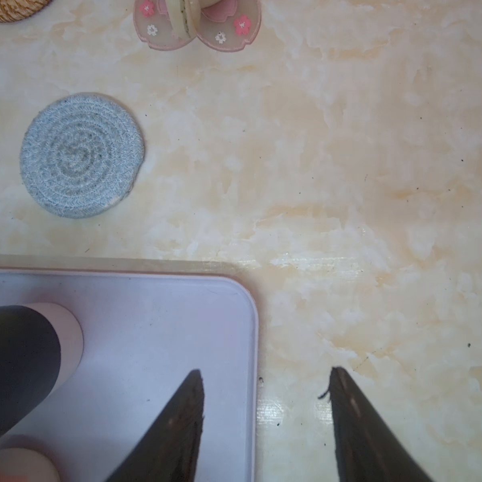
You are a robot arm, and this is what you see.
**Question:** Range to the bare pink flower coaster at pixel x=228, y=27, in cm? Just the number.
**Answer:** 25.5

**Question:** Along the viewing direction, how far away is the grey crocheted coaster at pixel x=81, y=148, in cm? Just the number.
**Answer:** 24.0

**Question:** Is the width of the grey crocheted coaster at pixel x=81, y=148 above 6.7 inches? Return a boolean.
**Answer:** False

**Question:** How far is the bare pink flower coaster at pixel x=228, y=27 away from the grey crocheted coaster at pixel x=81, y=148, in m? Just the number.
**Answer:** 0.171

